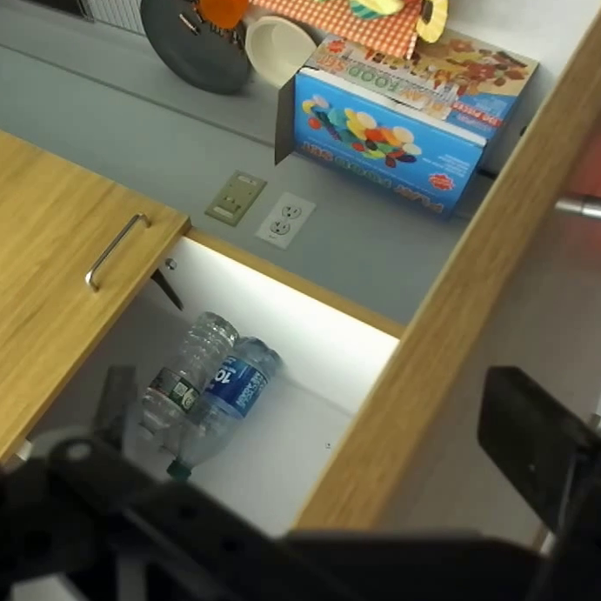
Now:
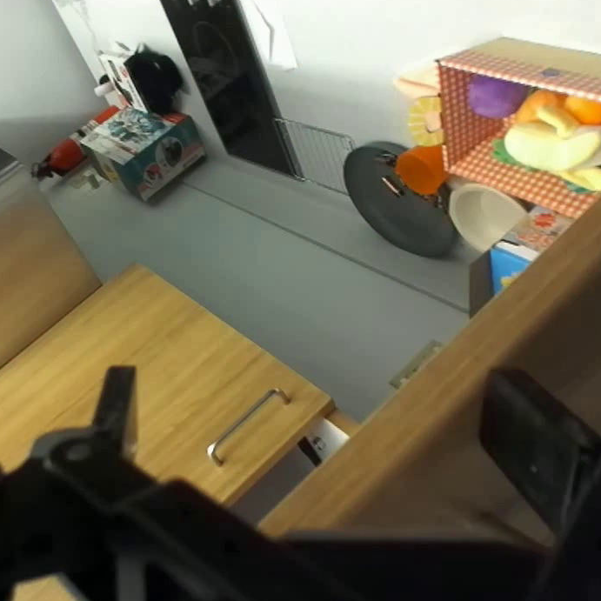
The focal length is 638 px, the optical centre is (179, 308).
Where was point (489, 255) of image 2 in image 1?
[293, 83]
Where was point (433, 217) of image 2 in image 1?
[228, 54]
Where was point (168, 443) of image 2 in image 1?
[37, 281]
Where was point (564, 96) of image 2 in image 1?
out of view
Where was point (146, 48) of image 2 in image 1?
out of view
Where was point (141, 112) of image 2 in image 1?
out of view
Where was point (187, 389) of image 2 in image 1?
[44, 228]
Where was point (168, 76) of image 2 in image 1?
out of view
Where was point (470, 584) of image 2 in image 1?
on the gripper
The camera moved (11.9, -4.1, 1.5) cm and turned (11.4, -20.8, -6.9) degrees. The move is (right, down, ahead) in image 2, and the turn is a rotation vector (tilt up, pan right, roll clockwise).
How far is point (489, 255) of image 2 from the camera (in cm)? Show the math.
Match in image 1: (293, 83)
Lens distortion: small
Without the rotation = (293, 83) rotated by (-11.4, 20.8, 6.9) degrees = (571, 228)
Shift in x = 571 − 489 = 82 px
Pixels from centre = 571 − 179 = 392 px
Depth = (focal length × move right − pixels from centre × move ahead) / shift = (638 × 11.9 − 392 × 1.5) / 82 = (7592.2 − 588) / 82 = 7004.2 / 82 = 85.4 cm
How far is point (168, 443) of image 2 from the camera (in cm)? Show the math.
Match in image 1: (37, 281)
Lens distortion: small
Without the rotation = (37, 281) rotated by (-11.4, 20.8, 6.9) degrees = (268, 407)
Shift in x = 268 − 168 = 100 px
Pixels from centre = 268 − 179 = 89 px
Depth = (focal length × move right − pixels from centre × move ahead) / shift = (638 × 11.9 − 89 × 1.5) / 100 = (7592.2 − 133.5) / 100 = 7458.7 / 100 = 74.6 cm
